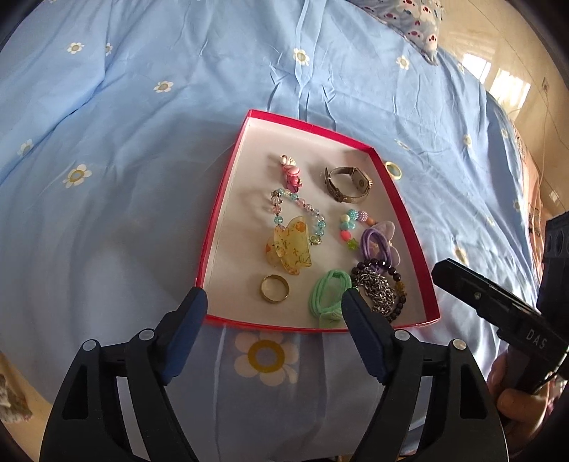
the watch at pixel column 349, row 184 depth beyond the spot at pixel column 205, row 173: 47 millimetres
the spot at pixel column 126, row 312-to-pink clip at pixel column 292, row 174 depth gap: 105 millimetres
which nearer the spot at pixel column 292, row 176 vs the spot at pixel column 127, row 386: the spot at pixel column 127, row 386
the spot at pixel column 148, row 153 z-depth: 249 millimetres
